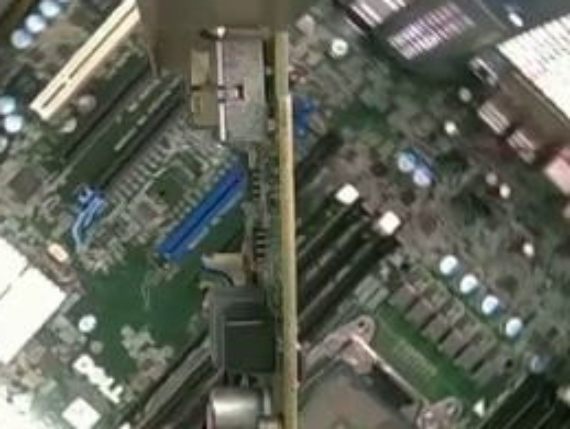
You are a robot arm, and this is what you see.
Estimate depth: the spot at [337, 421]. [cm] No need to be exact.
39

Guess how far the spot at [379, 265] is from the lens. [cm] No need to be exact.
39

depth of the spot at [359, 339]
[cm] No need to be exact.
39

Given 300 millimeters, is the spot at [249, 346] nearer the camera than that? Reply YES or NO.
YES.

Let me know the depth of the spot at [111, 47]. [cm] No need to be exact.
36

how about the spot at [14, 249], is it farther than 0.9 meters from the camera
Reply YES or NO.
NO.

